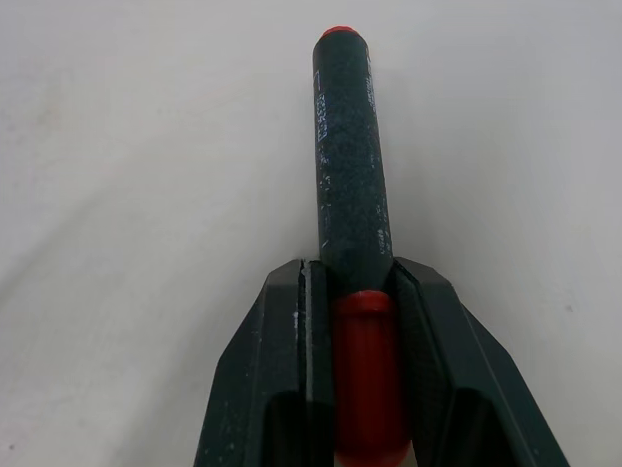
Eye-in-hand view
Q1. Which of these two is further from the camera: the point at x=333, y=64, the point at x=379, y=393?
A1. The point at x=333, y=64, it's more distant.

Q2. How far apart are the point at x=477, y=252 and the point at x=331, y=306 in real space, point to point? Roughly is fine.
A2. Somewhere around 5 centimeters.

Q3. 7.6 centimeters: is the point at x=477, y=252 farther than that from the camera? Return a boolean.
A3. true

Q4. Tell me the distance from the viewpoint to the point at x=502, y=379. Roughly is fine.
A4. Estimated at 6 centimeters.

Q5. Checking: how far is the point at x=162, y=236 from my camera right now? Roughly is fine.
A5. About 10 centimeters.

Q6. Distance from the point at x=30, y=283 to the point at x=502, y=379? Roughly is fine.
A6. 11 centimeters or so.

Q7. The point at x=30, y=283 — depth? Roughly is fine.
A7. Around 10 centimeters.

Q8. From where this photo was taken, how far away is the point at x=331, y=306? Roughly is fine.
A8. The point at x=331, y=306 sits about 8 centimeters away.

